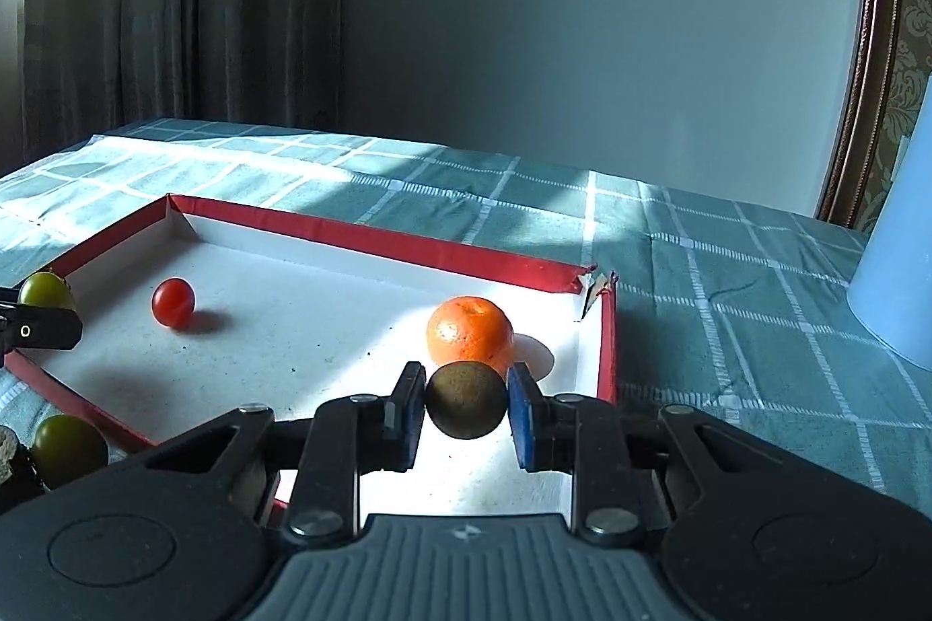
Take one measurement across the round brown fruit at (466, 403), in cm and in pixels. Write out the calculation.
Actual size ≈ 2.1 cm
Opposite edges: (466, 361), (466, 440)
Size in pixels = 440 - 361 = 79 px
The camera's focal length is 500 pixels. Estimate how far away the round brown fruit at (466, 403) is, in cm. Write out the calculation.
Distance = focal length * actual size / size in pixels = 500 * 2.1 / 79 = 13.3 cm
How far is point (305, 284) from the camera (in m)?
0.307
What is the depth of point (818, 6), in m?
0.702
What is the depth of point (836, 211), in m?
0.742
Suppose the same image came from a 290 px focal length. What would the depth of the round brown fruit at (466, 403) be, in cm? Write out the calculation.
Distance = focal length * actual size / size in pixels = 290 * 2.1 / 79 = 7.7 cm
